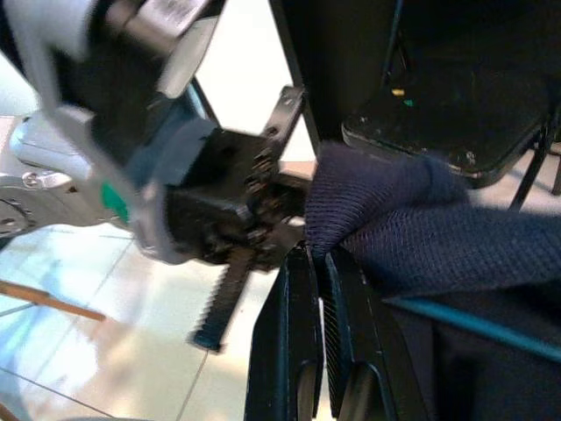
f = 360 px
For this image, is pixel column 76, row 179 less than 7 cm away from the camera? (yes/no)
no
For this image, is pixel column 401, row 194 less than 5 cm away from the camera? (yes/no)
no
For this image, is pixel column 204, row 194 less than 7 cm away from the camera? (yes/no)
no
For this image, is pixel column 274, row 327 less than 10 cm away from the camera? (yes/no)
yes
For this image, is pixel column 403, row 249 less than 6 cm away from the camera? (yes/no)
no
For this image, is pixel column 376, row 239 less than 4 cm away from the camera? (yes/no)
no
